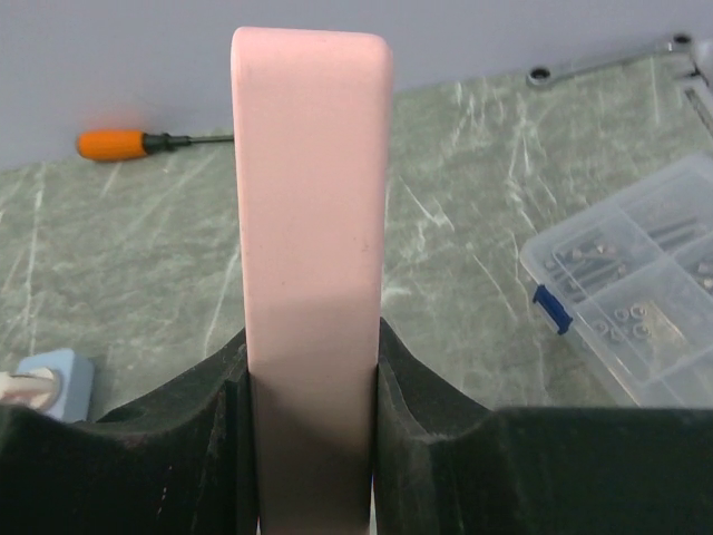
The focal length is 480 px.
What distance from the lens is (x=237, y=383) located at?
3.80 inches

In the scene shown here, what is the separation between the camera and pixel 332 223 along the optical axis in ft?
0.302

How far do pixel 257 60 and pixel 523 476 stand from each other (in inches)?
3.02

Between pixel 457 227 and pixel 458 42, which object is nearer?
pixel 457 227

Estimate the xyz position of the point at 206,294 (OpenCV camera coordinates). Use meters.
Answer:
(-0.114, 0.021, 0.363)

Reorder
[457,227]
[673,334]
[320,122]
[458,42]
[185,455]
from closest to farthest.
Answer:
[185,455], [320,122], [673,334], [457,227], [458,42]

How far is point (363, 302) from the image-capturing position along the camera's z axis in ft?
0.317

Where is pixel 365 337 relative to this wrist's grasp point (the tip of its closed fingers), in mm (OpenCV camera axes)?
(13, -4, -50)

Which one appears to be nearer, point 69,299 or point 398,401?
point 398,401

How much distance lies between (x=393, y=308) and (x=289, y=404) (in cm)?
23.9

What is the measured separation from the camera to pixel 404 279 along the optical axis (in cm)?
34.5

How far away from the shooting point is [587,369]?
298 mm

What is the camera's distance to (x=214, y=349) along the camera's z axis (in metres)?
0.340

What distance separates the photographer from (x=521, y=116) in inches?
15.82

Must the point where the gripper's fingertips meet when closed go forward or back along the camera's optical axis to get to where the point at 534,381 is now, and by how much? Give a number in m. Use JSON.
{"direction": "forward", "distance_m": 0.150}

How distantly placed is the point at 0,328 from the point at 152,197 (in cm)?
15.9

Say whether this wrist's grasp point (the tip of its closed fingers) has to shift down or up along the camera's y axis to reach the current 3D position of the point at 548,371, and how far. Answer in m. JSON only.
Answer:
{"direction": "down", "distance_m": 0.046}

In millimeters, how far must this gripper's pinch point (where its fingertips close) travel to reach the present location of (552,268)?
187

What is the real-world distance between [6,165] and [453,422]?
1.805 ft

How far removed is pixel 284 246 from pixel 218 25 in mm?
342

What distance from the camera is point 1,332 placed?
37.4 centimetres

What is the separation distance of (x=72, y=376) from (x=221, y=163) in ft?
0.689

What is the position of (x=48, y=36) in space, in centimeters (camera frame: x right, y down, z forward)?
(-23.7, -17.8, 35.9)

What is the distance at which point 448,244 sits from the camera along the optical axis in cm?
35.3

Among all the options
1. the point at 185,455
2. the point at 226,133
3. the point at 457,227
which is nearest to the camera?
the point at 185,455

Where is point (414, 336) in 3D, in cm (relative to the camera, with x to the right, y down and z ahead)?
(3.9, 4.6, 32.4)
